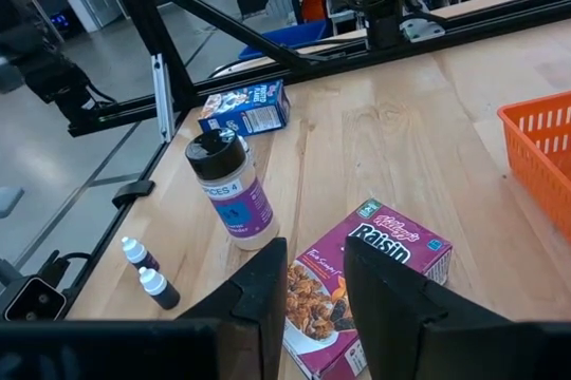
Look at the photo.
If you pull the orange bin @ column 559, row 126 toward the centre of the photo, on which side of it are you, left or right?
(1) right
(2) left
(2) left

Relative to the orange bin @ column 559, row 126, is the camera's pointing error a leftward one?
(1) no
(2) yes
(2) yes

